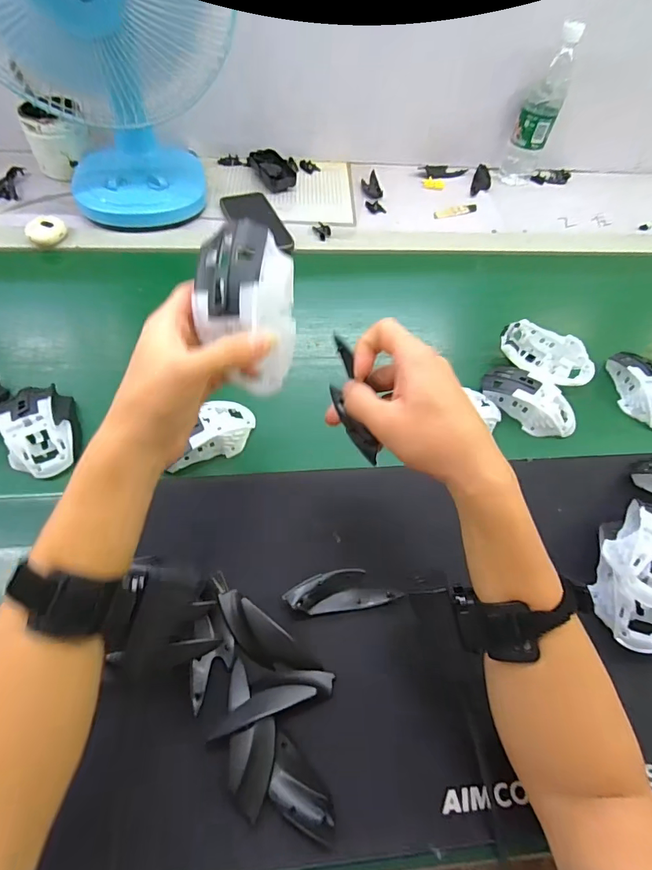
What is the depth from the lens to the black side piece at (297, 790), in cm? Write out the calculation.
Opposite edges: (278, 731), (329, 848)
Real size parallel to the image plane ≈ 9.1 cm
Size in the image = √((329 − 278)² + (848 − 731)²) = 128 px
Focal length ≈ 440 px
Distance from the camera = focal length × real size / size in the image = 440 × 9.1 / 128 = 31.3 cm
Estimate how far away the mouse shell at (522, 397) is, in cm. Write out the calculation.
Opposite edges: (493, 368), (570, 436)
Real size parallel to the image plane ≈ 12.0 cm
Size in the image = √((570 − 493)² + (436 − 368)²) = 103 px
Distance from the camera = focal length × real size / size in the image = 440 × 12.0 / 103 = 51.3 cm
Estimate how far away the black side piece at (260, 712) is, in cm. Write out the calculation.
Opposite edges: (208, 737), (315, 688)
Real size parallel to the image plane ≈ 9.0 cm
Size in the image = √((315 − 208)² + (737 − 688)²) = 118 px
Distance from the camera = focal length × real size / size in the image = 440 × 9.0 / 118 = 33.6 cm
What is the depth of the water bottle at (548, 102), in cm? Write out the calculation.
Opposite edges: (576, 20), (510, 184)
Real size parallel to the image plane ≈ 30.7 cm
Size in the image = √((576 − 510)² + (184 − 20)²) = 177 px
Distance from the camera = focal length × real size / size in the image = 440 × 30.7 / 177 = 76.3 cm
